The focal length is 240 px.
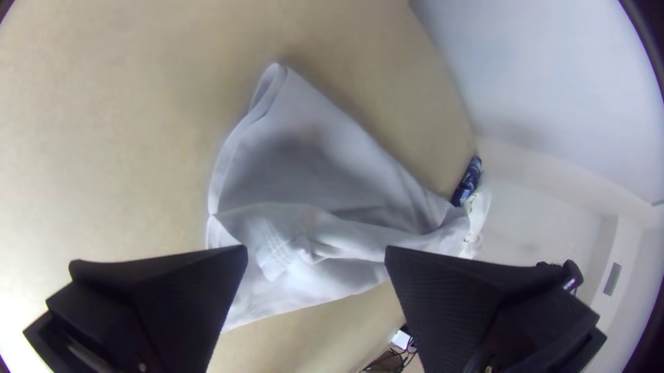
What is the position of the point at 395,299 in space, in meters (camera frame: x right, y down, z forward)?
(0.175, 0.237, 0.463)

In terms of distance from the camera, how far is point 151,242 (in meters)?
0.118

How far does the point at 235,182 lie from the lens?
0.142 m

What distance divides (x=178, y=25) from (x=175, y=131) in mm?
62

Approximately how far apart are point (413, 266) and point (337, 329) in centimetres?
29.8

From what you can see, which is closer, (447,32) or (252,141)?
(252,141)

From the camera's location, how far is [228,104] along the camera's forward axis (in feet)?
0.427

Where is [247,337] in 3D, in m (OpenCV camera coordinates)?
(-0.065, 0.142, 0.194)

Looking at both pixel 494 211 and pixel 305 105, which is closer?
pixel 305 105

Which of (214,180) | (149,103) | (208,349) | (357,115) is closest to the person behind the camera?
(208,349)

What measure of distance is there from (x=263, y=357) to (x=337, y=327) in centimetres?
13.3

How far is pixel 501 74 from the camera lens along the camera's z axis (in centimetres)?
46.0

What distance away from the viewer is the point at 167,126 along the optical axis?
10.9 cm

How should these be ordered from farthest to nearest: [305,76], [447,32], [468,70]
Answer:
[468,70], [447,32], [305,76]

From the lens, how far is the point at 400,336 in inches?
24.32

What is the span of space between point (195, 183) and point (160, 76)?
2.63 inches

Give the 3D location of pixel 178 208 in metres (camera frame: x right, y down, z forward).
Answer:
(-0.082, 0.011, 0.126)

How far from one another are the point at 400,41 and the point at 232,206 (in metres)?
0.252

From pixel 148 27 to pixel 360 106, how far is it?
184mm

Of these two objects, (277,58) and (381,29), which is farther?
(381,29)

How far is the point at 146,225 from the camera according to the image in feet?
0.374

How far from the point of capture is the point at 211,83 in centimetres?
11.8

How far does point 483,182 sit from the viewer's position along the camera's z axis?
0.578 m
